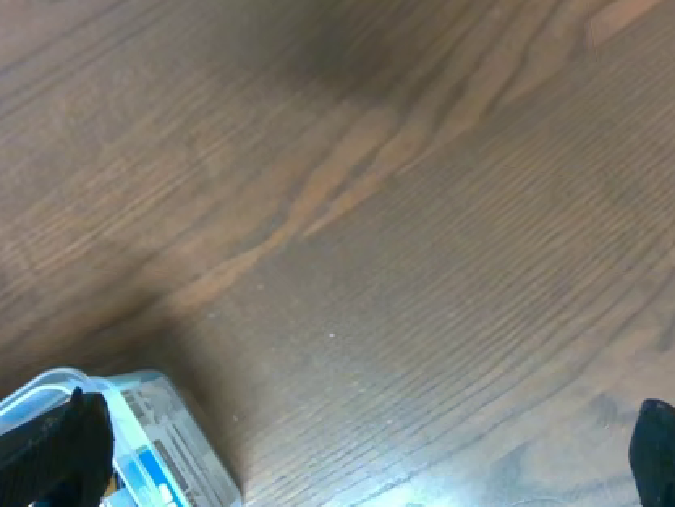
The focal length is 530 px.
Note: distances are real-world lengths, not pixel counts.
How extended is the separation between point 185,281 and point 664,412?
313 mm

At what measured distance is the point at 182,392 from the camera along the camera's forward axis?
35.1 centimetres

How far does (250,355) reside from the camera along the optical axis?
345 millimetres

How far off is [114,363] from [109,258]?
71 millimetres

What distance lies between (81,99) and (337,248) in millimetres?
213

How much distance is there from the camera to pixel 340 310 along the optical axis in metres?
0.337

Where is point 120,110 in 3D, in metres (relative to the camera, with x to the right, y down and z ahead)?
(-0.151, -0.100, 0.374)

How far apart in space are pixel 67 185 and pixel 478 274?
28.8 centimetres

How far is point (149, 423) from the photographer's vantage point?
0.291m

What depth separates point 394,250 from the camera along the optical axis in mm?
334

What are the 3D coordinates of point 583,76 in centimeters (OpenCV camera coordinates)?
(15.7, -11.2, 32.2)

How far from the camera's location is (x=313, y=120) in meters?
0.350

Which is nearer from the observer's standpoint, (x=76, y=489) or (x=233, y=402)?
(x=76, y=489)

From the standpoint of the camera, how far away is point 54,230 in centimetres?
37.5

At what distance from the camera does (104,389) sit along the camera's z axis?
0.269 m

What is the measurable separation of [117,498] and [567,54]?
0.370 metres

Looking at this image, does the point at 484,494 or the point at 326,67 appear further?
the point at 326,67

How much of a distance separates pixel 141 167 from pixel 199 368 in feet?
0.467

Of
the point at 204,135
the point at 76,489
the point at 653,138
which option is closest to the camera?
the point at 76,489

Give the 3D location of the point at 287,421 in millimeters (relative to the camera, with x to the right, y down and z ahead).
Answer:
(-31, 107, 337)

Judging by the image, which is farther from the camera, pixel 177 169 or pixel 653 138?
pixel 177 169

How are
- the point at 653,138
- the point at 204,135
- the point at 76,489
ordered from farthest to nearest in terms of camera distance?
1. the point at 204,135
2. the point at 653,138
3. the point at 76,489

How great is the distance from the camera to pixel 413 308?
329mm
